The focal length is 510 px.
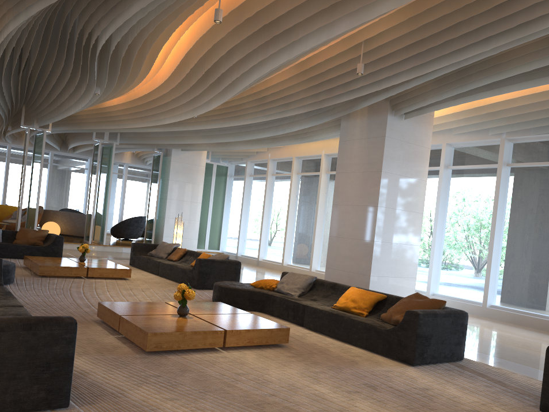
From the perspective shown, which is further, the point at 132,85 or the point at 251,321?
the point at 132,85

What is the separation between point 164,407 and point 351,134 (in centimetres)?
734

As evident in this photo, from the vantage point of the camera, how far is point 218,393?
378 cm

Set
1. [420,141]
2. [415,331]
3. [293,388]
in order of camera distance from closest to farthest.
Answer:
[293,388], [415,331], [420,141]

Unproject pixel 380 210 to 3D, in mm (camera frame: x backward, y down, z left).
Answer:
(-9086, 78, -1891)

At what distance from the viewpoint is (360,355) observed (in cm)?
547

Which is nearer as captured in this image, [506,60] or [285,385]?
[285,385]

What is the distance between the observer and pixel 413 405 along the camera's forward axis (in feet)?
12.9

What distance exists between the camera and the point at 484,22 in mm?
5443

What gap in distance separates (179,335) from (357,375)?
1715 mm

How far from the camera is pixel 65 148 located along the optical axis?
2202cm

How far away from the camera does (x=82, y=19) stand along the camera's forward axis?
723 centimetres

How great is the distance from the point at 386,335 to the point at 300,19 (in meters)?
3.69

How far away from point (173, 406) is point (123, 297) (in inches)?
181

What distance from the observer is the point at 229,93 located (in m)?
9.29

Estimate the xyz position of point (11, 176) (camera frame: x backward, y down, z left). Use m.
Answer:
(-21.39, -1.19, 10.71)

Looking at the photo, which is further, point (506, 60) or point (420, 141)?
point (420, 141)

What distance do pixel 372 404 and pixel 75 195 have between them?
21.2 m

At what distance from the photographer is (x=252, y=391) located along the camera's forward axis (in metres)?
3.91

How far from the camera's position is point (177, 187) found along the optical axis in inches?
677

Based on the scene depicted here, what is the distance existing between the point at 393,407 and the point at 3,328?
2762 millimetres

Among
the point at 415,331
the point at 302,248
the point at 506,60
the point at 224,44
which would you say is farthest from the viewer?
the point at 302,248

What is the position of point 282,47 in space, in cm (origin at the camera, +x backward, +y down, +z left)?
(-660, -201, -11)
